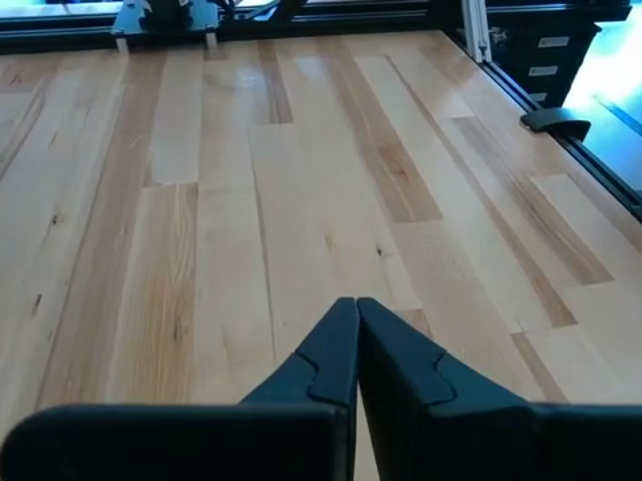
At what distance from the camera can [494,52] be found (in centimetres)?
65.3

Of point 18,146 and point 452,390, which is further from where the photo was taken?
point 18,146

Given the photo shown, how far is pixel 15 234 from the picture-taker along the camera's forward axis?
0.314 m

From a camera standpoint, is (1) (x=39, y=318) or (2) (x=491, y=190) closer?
(1) (x=39, y=318)

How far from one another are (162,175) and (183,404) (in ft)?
0.685

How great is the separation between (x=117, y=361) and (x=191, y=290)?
61 mm

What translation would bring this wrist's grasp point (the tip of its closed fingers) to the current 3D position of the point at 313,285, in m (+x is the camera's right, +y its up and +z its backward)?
(-0.014, -0.009, -0.176)

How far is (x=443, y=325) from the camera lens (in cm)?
26.4

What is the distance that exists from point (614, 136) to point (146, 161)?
7.484 ft

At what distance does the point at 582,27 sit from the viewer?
645 millimetres

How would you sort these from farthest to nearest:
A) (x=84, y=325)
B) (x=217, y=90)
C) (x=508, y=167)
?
(x=217, y=90)
(x=508, y=167)
(x=84, y=325)

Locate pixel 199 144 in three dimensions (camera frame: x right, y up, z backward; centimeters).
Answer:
(-11.2, 8.9, -40.1)

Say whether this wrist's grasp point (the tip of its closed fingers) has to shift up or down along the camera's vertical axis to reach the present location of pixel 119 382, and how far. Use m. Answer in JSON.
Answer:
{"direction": "down", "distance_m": 0.058}

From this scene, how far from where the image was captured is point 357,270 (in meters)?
0.294

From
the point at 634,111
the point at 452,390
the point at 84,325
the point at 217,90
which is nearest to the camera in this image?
the point at 452,390

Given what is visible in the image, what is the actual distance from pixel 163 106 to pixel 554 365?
1.380ft

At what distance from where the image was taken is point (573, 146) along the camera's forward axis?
407 mm

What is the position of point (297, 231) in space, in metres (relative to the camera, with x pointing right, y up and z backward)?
(-0.017, 0.006, -0.320)

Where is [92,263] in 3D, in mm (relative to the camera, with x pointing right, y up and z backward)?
(-157, -16, -295)

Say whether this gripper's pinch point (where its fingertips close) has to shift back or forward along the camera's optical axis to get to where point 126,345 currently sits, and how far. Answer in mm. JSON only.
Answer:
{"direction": "forward", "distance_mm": 142}

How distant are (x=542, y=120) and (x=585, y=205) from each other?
0.120 m

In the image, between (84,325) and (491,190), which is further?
(491,190)

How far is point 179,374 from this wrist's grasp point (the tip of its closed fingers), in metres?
0.165

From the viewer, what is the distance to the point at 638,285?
28.7 cm

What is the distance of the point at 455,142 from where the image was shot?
0.410 m

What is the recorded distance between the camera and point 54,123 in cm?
42.5

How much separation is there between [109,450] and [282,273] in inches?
10.08
